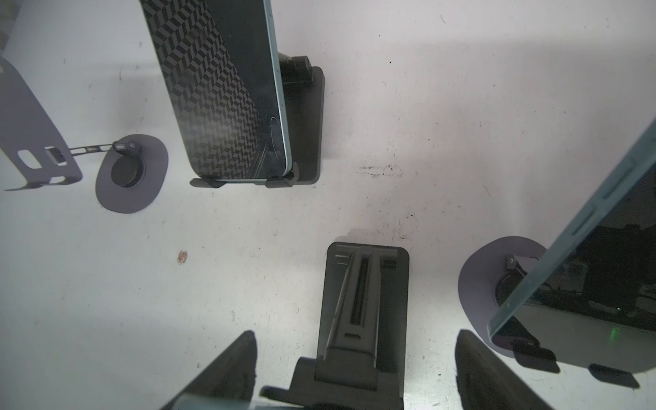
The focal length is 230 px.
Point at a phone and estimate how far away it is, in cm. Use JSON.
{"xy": [213, 37], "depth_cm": 13.0}
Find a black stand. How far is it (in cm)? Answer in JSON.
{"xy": [354, 374], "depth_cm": 10.3}
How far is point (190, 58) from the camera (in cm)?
13.4
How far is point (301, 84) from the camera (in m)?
0.229
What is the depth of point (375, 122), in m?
0.221
